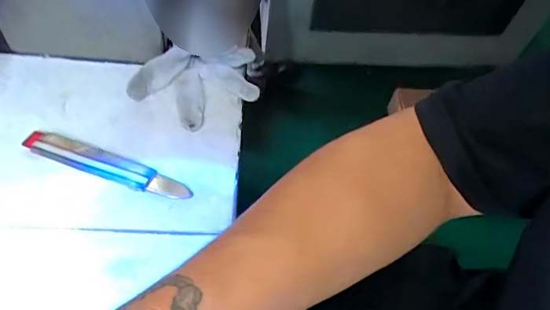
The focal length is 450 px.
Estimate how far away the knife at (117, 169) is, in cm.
42.5
